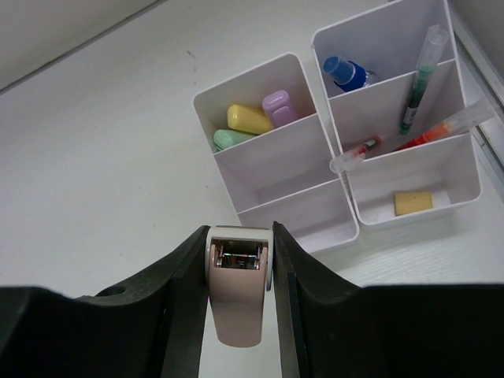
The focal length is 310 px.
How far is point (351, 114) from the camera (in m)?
0.272
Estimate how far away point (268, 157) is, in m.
0.294
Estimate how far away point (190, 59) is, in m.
0.445
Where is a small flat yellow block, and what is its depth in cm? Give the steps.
Location: (412, 202)
Edges: (394, 204), (431, 201)
Size in pixels = √((431 - 394)² + (204 - 201)²) = 37 px
Actual size ≈ 3.3 cm
Distance from the camera = focal length × actual size / size in pixels = 310 × 3.3 / 37 = 27.6 cm
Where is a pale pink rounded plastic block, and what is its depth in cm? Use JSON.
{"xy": [236, 311], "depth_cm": 12.9}
